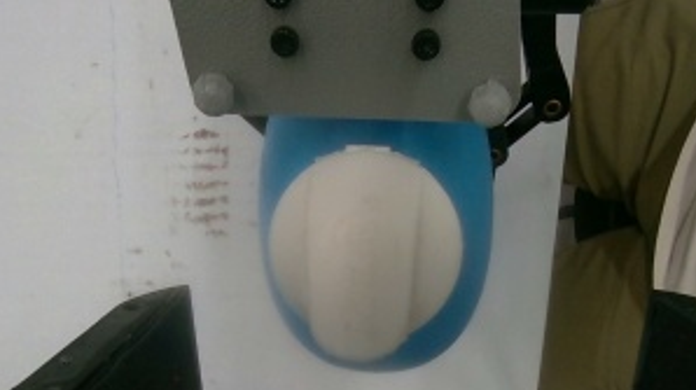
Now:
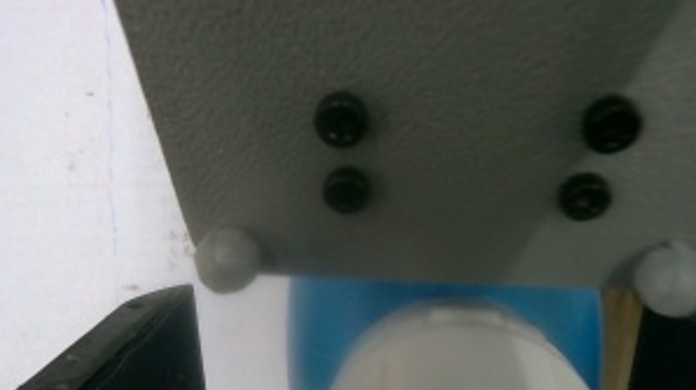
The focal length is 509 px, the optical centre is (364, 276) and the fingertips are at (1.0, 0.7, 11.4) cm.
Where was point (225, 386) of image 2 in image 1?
[223, 347]
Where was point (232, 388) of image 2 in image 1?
[229, 349]
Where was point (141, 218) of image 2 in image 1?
[144, 184]
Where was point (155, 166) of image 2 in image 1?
[157, 136]
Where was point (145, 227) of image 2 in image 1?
[148, 193]
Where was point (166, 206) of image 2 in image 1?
[168, 173]
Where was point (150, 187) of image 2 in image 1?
[152, 155]
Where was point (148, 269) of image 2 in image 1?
[150, 234]
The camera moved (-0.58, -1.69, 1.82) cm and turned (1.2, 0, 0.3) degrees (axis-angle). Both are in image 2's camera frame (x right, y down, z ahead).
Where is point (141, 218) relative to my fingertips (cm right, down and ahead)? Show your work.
Match in image 1: (144, 184)
Lens distortion: small
With the camera's turn undone = (144, 184) rotated by (-1.2, 0, -0.3) degrees = (144, 196)
Shift in y = 196 − 218 = -22 px
Pixels from centre = 196 − 276 = -80 px
Depth = (focal length × move down − pixels from centre × move ahead) / shift = (509 × (-1.69) − (-80) × 1.82) / (-22) = (-860.21 − (-145.6)) / (-22) = -714.61 / (-22) = 32.5 cm
Right of the camera ≈ -14.4 cm
Down from the camera ≈ -3.7 cm
Offset = (right, down, depth) − fingertips = (-14.4, -3.7, 32.5) − (1.0, 0.7, 11.4) = (-15.4, -4.4, 21.1) cm
Is that point where the fingertips would close? no
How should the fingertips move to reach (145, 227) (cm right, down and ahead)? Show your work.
Match in image 1: (148, 193)
Lens distortion: small
With the camera's turn undone = (148, 193) rotated by (-1.2, 0, -0.3) degrees = (148, 205)
Shift in y = 205 − 227 = -22 px
Pixels from centre = 205 − 276 = -71 px
Depth = (focal length × move down − pixels from centre × move ahead) / shift = (509 × (-1.69) − (-71) × 1.82) / (-22) = (-860.21 − (-129.22)) / (-22) = -730.99 / (-22) = 33.2 cm
Right of the camera = (x − centre x) × depth / focal length = (145 − 364) × 33.2 / 509 = -14.3 cm
Down from the camera = (y − centre y) × depth / focal length = (227 − 276) × 33.2 / 509 = -3.2 cm
Offset = (right, down, depth) − fingertips = (-14.3, -3.2, 33.2) − (1.0, 0.7, 11.4) = (-15.3, -3.9, 21.8) cm
Is that point where the fingertips would close? no
